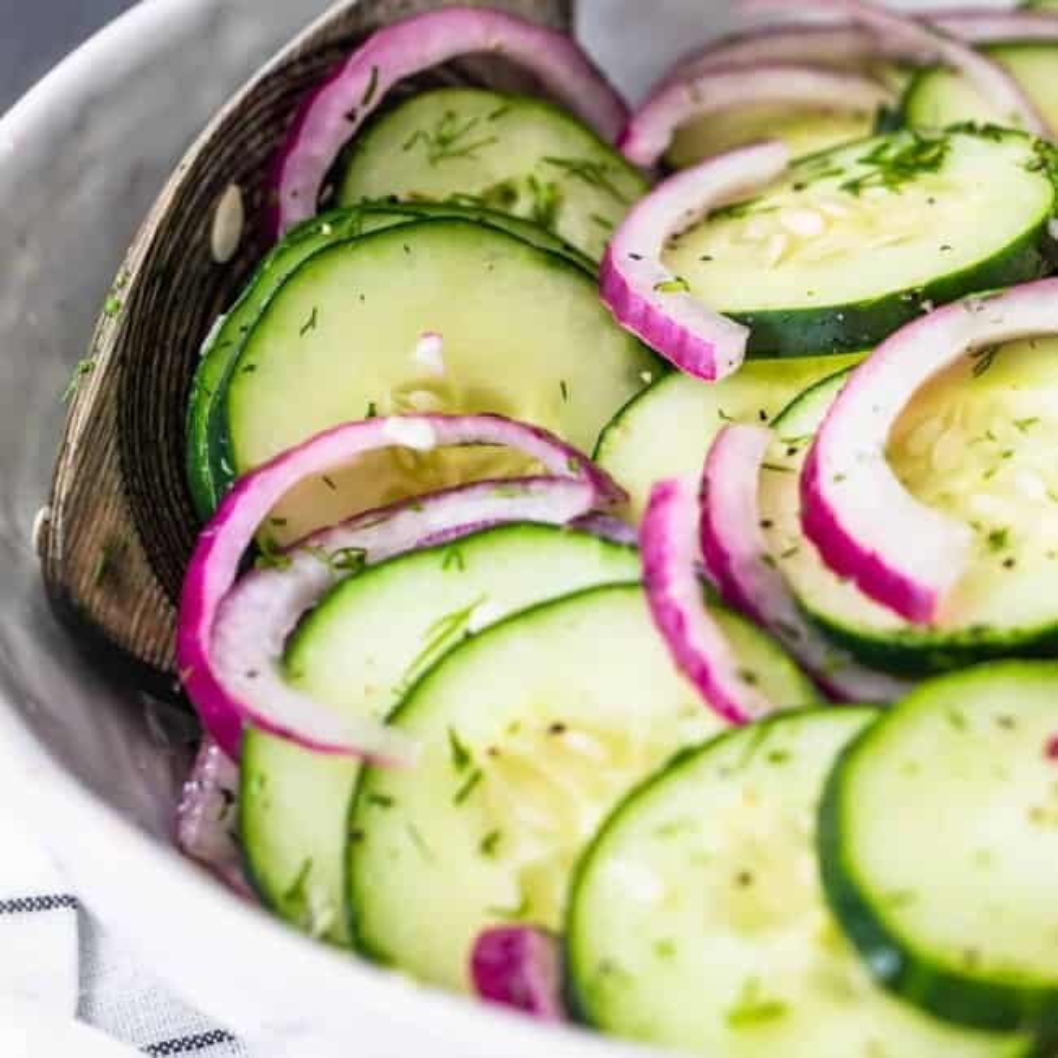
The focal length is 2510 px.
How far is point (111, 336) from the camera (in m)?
0.266
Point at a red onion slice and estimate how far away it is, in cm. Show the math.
Position in the image: (257, 507)
Edges: (186, 689), (515, 422)
Span in pixels = sqrt((515 - 186)^2 + (689 - 422)^2) = 424 px
Real span ≈ 4.2 cm
Distance = focal length * real span / span in pixels = 2510 * 4.2 / 424 = 24.9 cm
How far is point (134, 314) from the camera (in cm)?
27.0
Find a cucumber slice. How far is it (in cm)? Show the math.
Position in the image: (521, 770)
Edges: (355, 933), (726, 614)
Span in pixels = sqrt((726 - 355)^2 + (933 - 614)^2) = 489 px
Real span ≈ 4.4 cm
Distance = focal length * real span / span in pixels = 2510 * 4.4 / 489 = 22.6 cm
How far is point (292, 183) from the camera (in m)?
0.289
